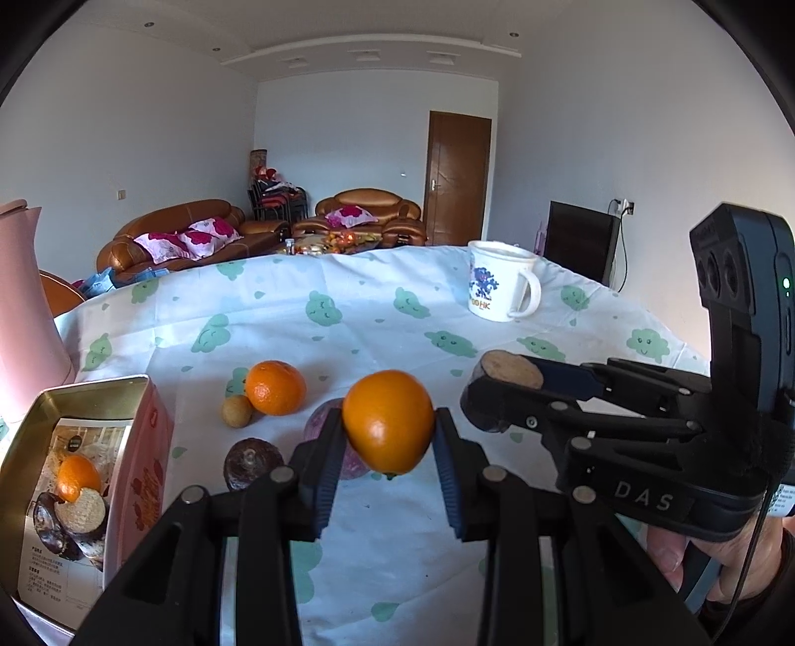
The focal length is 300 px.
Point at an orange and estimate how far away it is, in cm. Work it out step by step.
Location: (387, 409)
Opposite edges: (375, 373), (406, 472)
Size in the image = √((406 − 375)² + (472 − 373)²) = 104 px
Real size ≈ 3.8 cm
Distance = focal length × real size ÷ size in the image = 300 × 3.8 ÷ 104 = 11.0 cm
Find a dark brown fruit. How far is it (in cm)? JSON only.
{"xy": [252, 458], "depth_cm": 15.3}
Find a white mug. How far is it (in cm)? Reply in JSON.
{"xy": [501, 270], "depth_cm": 36.3}
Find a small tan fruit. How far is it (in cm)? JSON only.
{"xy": [236, 411], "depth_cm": 19.9}
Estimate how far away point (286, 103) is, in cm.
327.4
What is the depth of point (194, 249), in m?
2.059
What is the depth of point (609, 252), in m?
1.143
